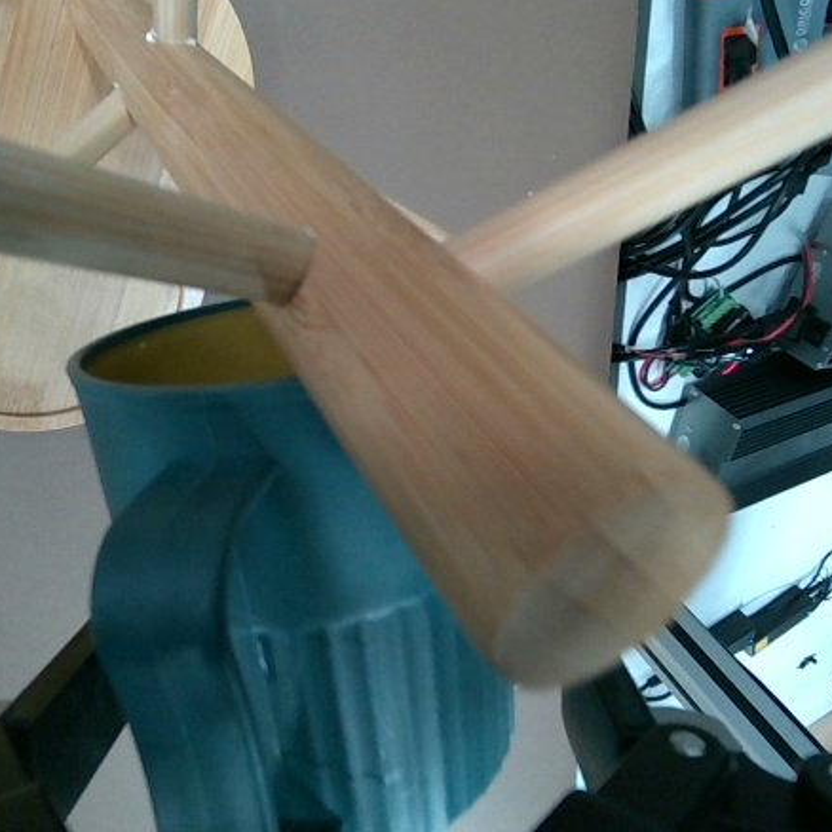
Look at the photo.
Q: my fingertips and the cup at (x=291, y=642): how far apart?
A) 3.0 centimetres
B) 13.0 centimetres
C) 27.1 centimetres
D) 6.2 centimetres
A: D
